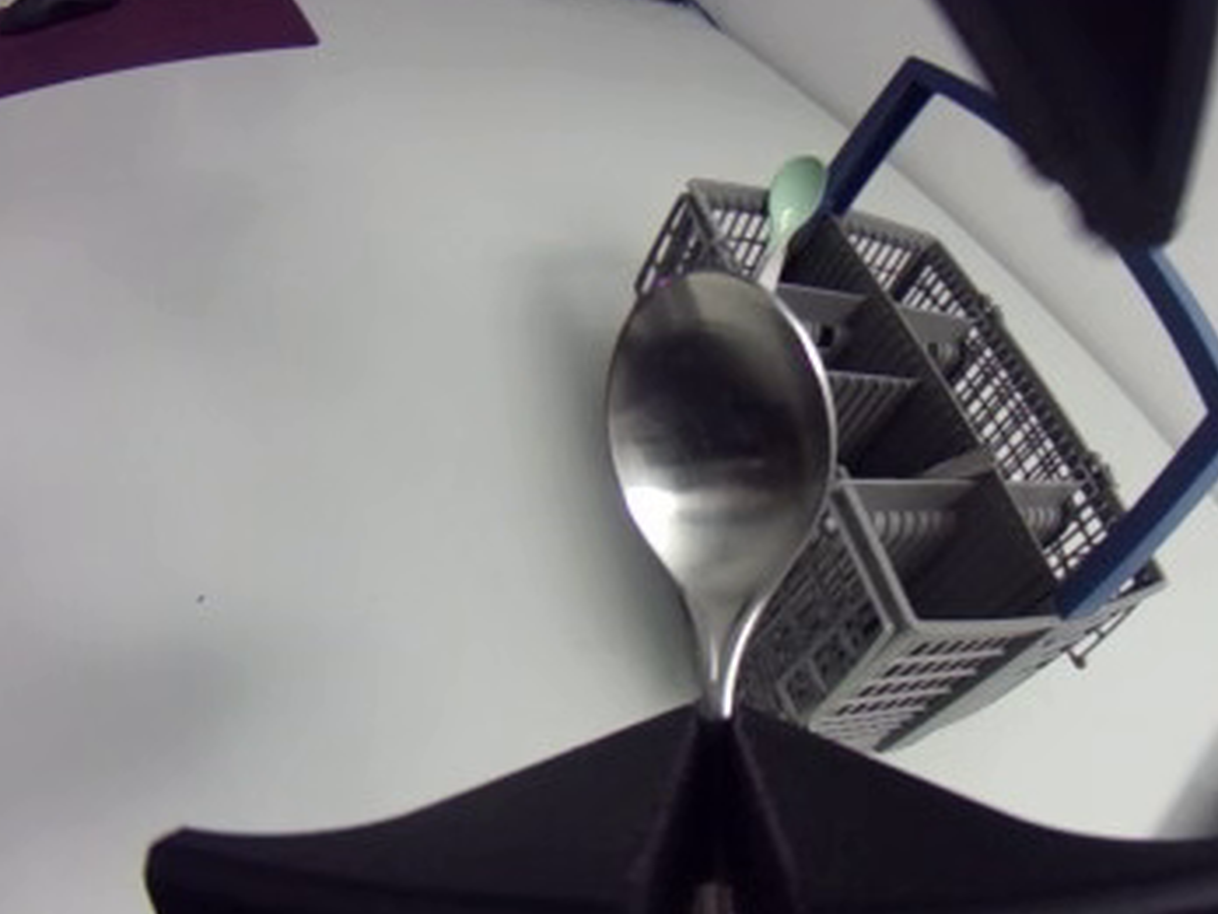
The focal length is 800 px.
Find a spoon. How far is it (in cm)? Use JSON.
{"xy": [722, 400], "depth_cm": 10.1}
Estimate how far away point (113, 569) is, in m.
0.23
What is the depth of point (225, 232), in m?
0.35
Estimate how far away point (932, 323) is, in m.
0.35
